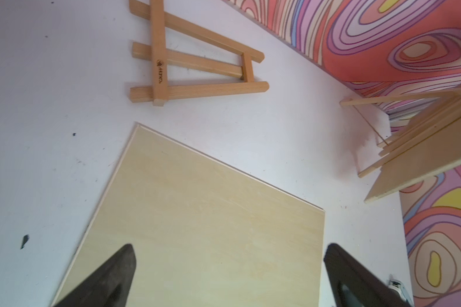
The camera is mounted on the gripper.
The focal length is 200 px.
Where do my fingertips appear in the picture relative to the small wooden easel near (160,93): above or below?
The fingertips appear below the small wooden easel near (160,93) in the picture.

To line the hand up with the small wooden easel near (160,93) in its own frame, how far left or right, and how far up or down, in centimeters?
It's 10.5 cm to the left and 2.1 cm up in the gripper's frame.

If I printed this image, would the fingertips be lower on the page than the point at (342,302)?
No.

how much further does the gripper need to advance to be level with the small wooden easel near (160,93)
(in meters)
It's 0.233 m.

